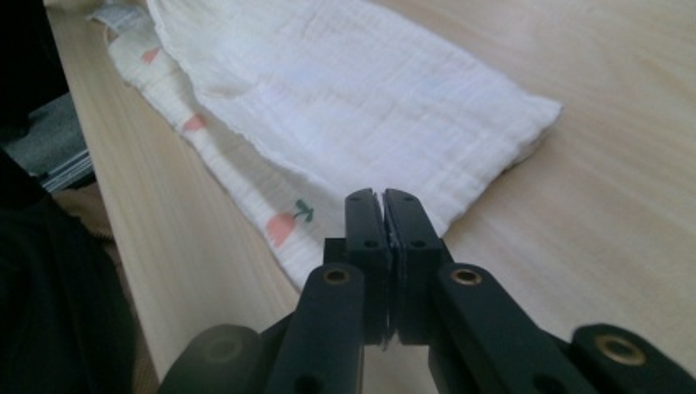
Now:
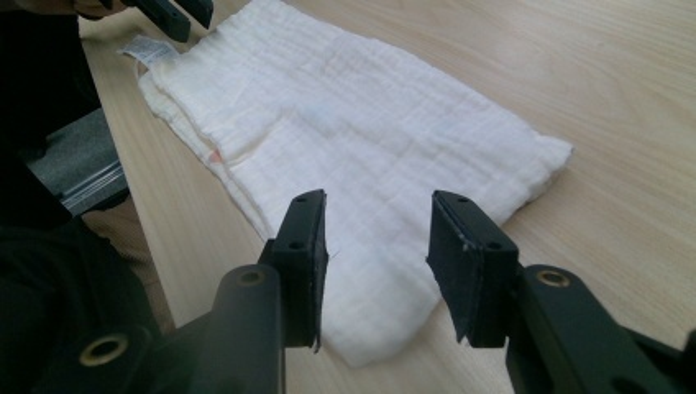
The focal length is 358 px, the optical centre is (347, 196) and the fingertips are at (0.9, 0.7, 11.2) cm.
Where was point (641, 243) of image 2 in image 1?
[620, 216]
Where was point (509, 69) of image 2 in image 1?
[493, 35]
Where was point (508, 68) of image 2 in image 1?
[491, 33]
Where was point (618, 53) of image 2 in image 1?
[605, 18]
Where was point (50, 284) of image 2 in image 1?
[12, 266]
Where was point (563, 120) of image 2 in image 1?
[547, 89]
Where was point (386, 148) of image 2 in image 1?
[369, 111]
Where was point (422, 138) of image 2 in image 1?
[406, 99]
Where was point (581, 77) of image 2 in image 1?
[567, 43]
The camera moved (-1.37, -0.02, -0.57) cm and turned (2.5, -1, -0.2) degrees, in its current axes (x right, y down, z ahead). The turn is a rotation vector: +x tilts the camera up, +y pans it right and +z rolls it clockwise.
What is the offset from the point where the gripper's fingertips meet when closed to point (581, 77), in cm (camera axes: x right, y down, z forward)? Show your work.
Same point in image 1: (567, 43)
Lens distortion: too large to triangulate
Depth ≈ 19.8 cm
Right of the camera ≈ 13.1 cm
Down from the camera ≈ -6.6 cm
From the fingertips = (right, down, depth) - fingertips = (13.1, -6.6, 19.8) - (0.9, 0.7, 11.2) = (12.2, -7.3, 8.6) cm
Between the fingers? no
